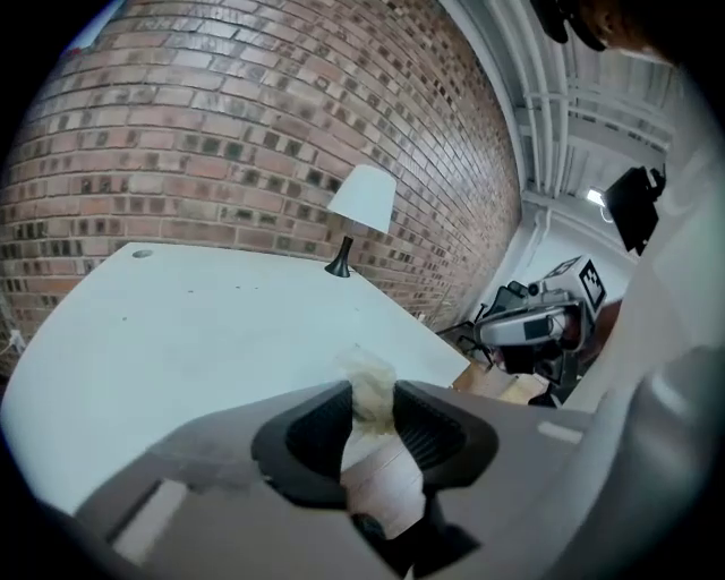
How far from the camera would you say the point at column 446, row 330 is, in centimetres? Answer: It's 235.4 centimetres away.
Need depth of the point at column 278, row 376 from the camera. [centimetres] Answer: Estimated at 18.5 centimetres.
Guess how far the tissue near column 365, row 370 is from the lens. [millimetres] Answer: The depth is 106 millimetres.
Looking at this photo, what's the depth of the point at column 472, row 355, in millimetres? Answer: Somewhere near 2113 millimetres.
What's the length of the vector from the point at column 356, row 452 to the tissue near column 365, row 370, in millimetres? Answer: About 127 millimetres.
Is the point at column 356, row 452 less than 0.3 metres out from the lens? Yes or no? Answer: Yes.
